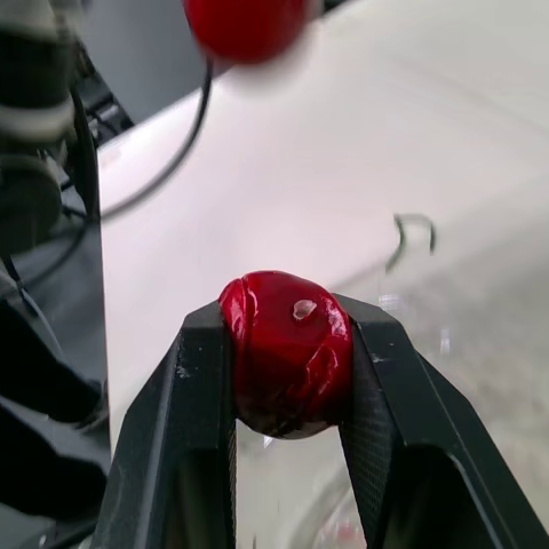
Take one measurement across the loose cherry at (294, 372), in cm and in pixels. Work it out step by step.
Physical size ≈ 2.9 cm
Edge pixels: (278, 271), (305, 436)
Size in the image = √((305 - 278)² + (436 - 271)²) = 167 px
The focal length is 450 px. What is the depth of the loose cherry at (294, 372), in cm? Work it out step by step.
Depth = focal length · physical size / size in the image = 450 · 2.9 / 167 = 7.8 cm
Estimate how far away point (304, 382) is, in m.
0.072
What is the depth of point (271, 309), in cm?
7.7
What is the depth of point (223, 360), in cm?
6.8
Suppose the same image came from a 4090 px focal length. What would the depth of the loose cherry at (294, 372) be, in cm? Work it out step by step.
Depth = focal length · physical size / size in the image = 4090 · 2.9 / 167 = 71.0 cm
